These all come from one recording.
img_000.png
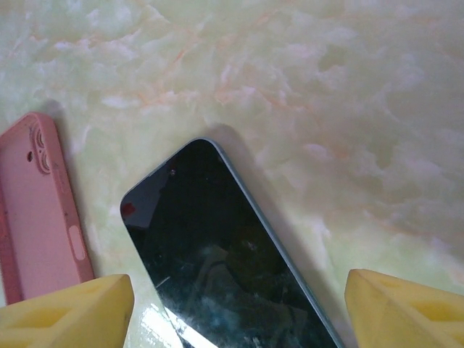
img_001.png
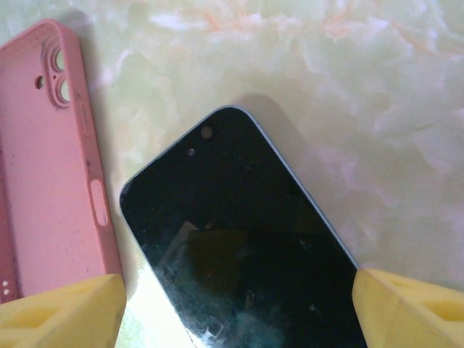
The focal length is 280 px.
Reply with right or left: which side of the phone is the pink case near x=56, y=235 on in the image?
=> Left.
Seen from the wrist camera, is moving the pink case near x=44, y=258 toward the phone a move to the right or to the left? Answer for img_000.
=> Right.
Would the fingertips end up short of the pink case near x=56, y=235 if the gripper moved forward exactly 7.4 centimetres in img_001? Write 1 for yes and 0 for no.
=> 0
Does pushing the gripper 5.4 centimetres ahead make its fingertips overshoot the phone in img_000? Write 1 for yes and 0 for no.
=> 1
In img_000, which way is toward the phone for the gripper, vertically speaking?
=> Down.
